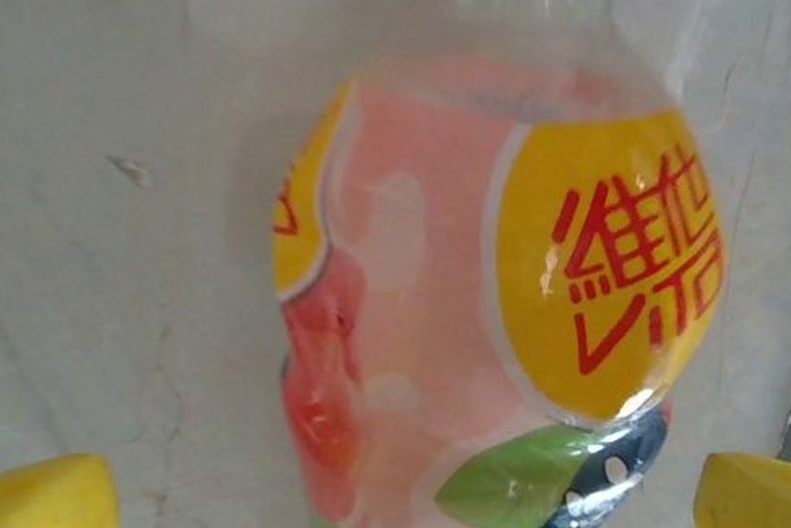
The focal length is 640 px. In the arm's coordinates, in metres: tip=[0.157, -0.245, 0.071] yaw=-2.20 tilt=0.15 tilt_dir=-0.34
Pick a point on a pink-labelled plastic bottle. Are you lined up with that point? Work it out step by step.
Pink-labelled plastic bottle: at (442, 343)
Where the gripper would land: (405, 488)
Offset right in the image ≈ 0.006 m
Offset up in the image ≈ 0.026 m
Image right, in the arm's axes = (cos(yaw), sin(yaw)) = (cos(-2.20), sin(-2.20)) = (-0.589, -0.808)
Image up, in the arm's axes = (-sin(yaw), cos(yaw)) = (0.808, -0.589)
Move = offset right × image right + offset up × image up = 0.006 × (-0.589, -0.808) + 0.026 × (0.808, -0.589) = (0.017, -0.020) m
New position = tip + move = (0.157, -0.245) + (0.017, -0.020) = (0.174, -0.265) m
Distance to move = √(0.017² + (-0.020)²) = 0.026 m
Lined up (within 0.02 m)? 0.026 ≥ 0.02, so no
